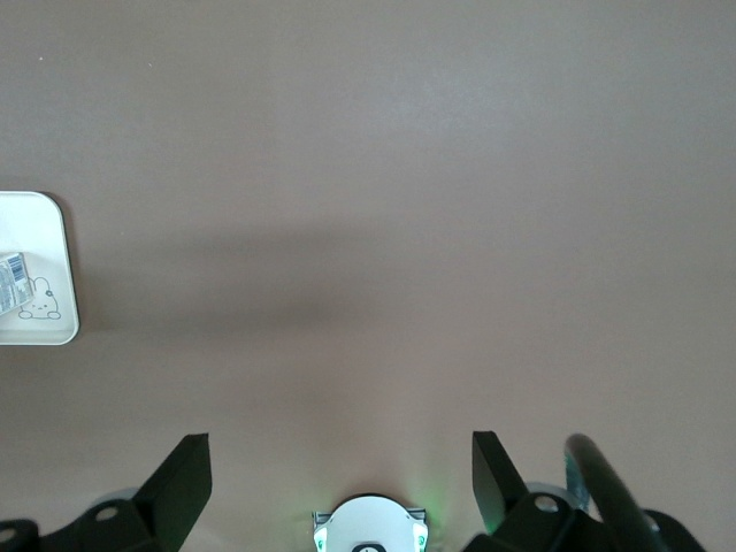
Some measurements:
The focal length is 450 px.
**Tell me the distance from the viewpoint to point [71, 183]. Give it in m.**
0.593m.

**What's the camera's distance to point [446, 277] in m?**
0.627m.

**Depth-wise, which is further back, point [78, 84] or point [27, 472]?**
Point [27, 472].

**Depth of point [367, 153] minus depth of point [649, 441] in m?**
-0.114m.

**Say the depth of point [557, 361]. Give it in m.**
0.661m.

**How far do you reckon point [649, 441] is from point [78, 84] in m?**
0.966m.

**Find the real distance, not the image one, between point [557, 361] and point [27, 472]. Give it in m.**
0.859m.

